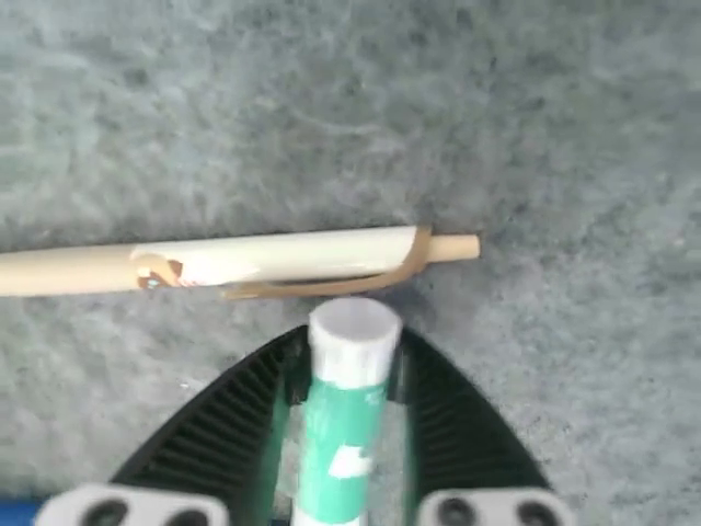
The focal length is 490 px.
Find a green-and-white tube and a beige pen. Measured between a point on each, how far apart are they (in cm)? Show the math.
Green-and-white tube: at (341, 439), depth ~ 11.7 cm
Beige pen: at (218, 264), depth ~ 11.0 cm
Offset across the image ~ 5.0 cm
Depth offset = 11.7 - 11.0 = 0.7 cm
Distance = sqrt(offset across the image**2 + depth offset**2) = sqrt(5.0**2 + 0.7**2) = 5.0 cm
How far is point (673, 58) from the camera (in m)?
0.099
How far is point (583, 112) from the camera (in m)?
0.104
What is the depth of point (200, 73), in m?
0.105
